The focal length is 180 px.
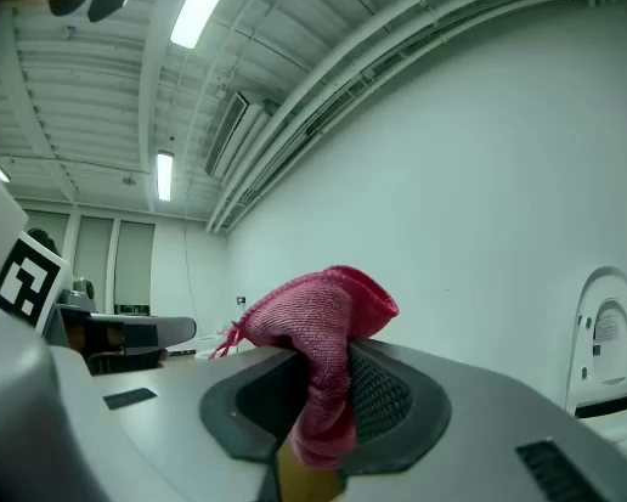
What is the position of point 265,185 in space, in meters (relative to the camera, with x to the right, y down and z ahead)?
(-0.682, -0.914, 2.461)

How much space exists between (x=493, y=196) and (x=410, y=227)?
485 mm

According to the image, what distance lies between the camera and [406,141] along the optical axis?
3.274 ft

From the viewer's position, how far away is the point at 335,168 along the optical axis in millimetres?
1507

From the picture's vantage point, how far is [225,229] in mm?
3995

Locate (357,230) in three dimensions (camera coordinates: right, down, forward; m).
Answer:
(0.318, -0.150, 1.282)

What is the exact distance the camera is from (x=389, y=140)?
110.1 cm

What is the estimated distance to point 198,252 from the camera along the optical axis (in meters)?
3.688

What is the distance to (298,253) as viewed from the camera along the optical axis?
1851mm

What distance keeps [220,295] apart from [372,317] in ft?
13.947

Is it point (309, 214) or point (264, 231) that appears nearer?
point (309, 214)

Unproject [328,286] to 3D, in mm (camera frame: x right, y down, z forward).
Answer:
(8, 19, 99)

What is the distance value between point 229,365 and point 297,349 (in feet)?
0.110

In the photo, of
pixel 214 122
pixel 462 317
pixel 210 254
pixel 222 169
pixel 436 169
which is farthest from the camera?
pixel 210 254

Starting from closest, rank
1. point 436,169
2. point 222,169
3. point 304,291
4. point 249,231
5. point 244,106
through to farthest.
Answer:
point 304,291 → point 436,169 → point 244,106 → point 222,169 → point 249,231

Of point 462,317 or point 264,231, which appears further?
point 264,231

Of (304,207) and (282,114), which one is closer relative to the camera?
(282,114)

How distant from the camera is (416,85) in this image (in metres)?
0.915

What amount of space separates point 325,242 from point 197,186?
265.3 centimetres

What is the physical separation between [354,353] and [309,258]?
5.329ft

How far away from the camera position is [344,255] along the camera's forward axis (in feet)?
4.498

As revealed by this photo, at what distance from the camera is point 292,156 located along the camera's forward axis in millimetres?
1964

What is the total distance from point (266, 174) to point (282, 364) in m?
2.544
